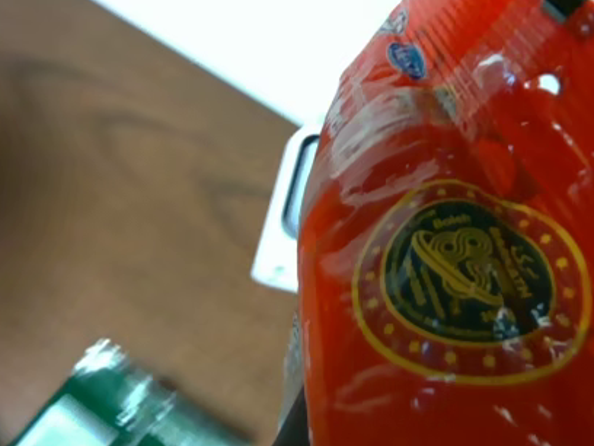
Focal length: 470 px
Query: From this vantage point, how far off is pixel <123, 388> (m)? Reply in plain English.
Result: From where the picture was taken, pixel <123, 388> is about 0.366 meters away.
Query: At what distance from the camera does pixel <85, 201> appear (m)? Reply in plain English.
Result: Looking through the camera, pixel <85, 201> is about 0.413 meters away.
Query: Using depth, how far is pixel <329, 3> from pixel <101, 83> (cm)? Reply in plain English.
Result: Taking depth into account, pixel <329, 3> and pixel <101, 83> are 22.6 centimeters apart.
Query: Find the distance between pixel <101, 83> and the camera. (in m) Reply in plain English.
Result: The z-distance from the camera to pixel <101, 83> is 0.451 meters.
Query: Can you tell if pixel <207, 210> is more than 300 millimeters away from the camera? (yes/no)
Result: Yes.
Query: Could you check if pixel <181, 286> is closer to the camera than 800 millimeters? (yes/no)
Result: Yes.
